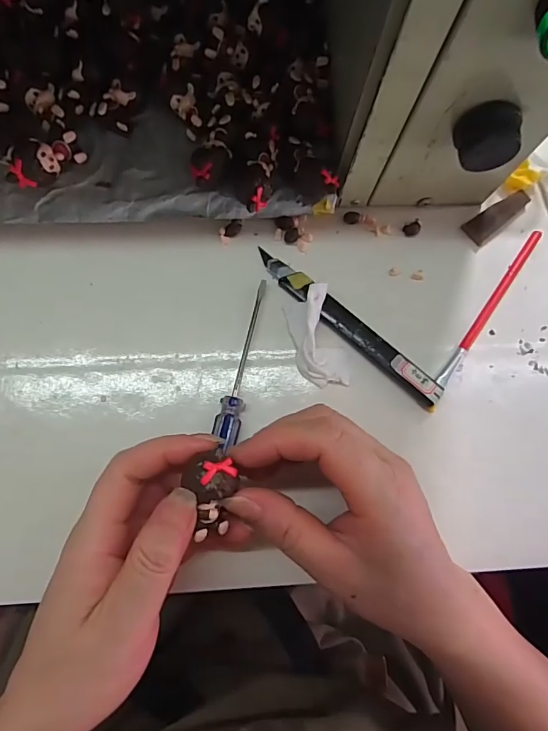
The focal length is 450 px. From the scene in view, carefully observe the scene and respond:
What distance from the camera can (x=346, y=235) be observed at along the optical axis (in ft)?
0.984

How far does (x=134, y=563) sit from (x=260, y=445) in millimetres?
72

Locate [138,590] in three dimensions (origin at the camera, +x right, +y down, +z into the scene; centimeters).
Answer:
(-5.6, 9.3, 18.5)

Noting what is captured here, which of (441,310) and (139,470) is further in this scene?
(441,310)

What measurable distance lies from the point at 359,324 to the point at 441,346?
5.5 centimetres

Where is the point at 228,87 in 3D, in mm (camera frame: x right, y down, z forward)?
(-29, -174, 281)

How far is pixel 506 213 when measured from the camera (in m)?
0.301

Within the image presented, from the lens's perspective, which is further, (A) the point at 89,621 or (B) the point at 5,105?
(B) the point at 5,105

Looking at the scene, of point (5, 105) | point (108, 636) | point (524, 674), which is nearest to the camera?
point (108, 636)

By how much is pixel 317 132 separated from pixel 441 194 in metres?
0.091

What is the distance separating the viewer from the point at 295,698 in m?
0.267

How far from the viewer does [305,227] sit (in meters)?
0.297

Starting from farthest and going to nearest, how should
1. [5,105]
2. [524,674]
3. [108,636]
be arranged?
[5,105] → [524,674] → [108,636]

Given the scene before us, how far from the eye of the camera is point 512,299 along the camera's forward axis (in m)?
0.295

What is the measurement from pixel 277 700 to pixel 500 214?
13.30 inches

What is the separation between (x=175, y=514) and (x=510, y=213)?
28.2cm

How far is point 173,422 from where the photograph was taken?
27.2 cm

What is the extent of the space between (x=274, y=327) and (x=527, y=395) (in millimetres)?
167

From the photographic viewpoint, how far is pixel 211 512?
0.656ft

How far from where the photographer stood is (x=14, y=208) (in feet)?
0.904

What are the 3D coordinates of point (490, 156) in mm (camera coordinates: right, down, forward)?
(110, -106, 228)

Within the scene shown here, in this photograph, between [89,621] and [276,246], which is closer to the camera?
[89,621]

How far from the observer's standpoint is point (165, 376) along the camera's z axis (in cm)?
27.6
